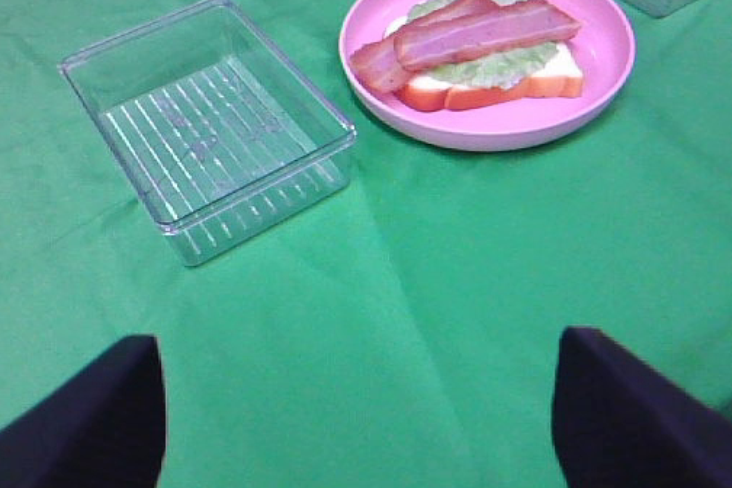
1. To push the bent reddish-brown bacon strip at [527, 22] out of the shot without it ever being centred, should the camera turn left or right?
left
2. Which side edge, left or right, would the bent reddish-brown bacon strip leave the frame through if it took the longest horizontal path out?
left
